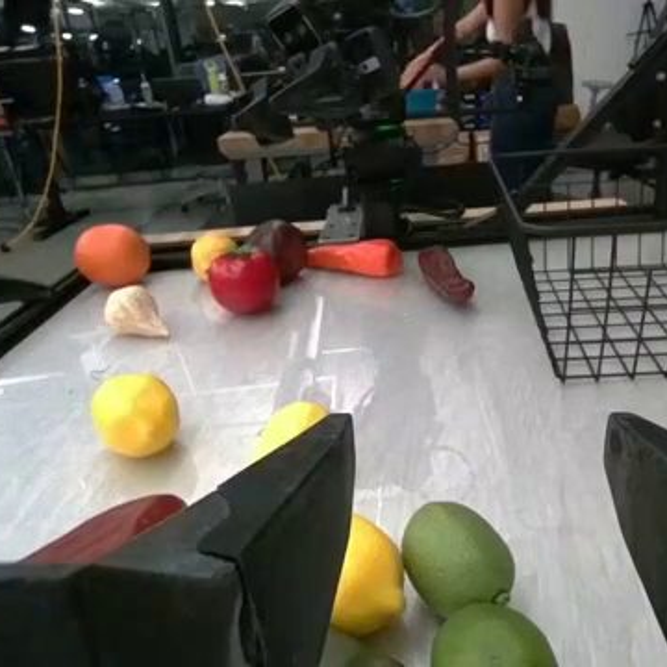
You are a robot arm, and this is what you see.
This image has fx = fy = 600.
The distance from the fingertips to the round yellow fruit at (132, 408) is 325 mm.
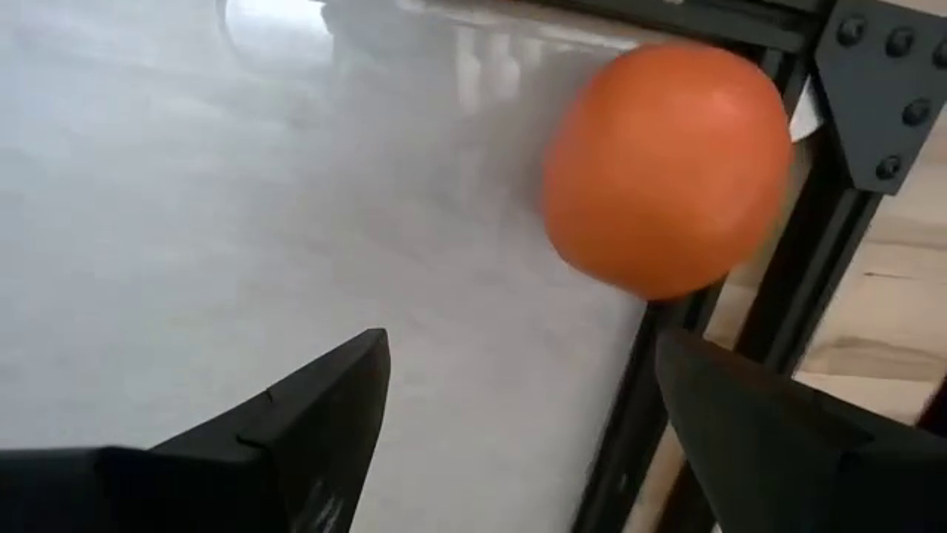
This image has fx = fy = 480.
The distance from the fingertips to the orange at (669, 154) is 65 mm.
